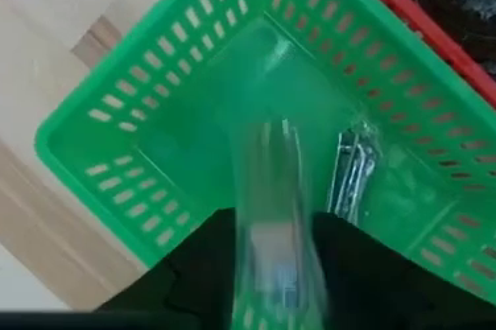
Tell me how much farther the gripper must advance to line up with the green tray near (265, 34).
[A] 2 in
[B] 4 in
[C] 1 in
B
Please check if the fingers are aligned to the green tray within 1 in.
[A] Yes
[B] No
B
